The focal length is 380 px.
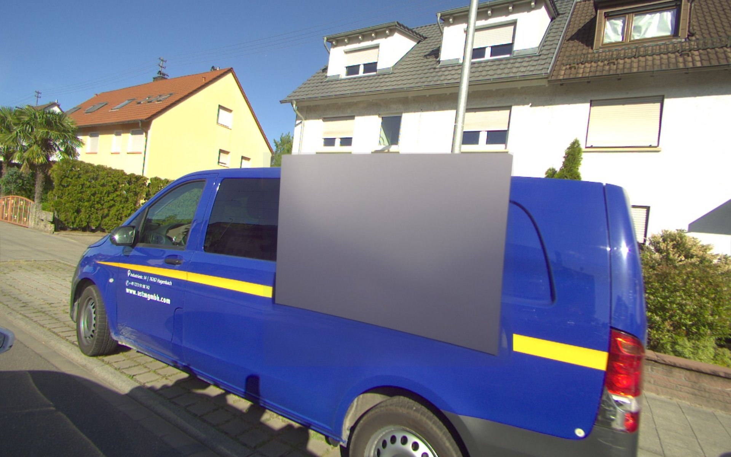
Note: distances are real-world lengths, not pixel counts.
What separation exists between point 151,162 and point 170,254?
70.5 ft

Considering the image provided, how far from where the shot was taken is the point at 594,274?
1.56 metres

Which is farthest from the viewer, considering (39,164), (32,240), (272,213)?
(39,164)

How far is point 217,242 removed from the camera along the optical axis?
9.01 ft

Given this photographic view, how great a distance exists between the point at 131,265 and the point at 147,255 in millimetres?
242

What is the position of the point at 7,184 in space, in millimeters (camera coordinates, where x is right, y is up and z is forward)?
(-18616, 2688, 19428)

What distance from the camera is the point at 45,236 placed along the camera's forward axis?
12673mm

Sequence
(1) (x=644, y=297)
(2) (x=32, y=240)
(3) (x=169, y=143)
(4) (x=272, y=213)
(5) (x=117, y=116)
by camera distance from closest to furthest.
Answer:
(1) (x=644, y=297), (4) (x=272, y=213), (2) (x=32, y=240), (3) (x=169, y=143), (5) (x=117, y=116)

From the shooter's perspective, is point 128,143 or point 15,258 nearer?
point 15,258

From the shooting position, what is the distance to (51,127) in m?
18.2

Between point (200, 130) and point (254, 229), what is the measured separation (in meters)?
23.9

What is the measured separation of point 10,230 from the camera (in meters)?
13.5

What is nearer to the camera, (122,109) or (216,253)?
(216,253)

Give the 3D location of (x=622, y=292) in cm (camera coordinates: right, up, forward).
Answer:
(103, -21, 151)

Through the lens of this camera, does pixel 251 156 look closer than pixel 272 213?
No

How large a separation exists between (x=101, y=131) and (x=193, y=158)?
6975mm

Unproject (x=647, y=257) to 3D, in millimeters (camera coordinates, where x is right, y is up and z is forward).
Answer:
(1167, -76, 1566)

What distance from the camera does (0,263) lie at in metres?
7.68

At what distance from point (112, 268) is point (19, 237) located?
1199 cm

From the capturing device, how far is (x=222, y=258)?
2.67 m

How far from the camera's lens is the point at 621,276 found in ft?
4.99

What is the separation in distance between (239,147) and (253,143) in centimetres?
126

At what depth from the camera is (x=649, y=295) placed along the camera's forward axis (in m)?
1.54
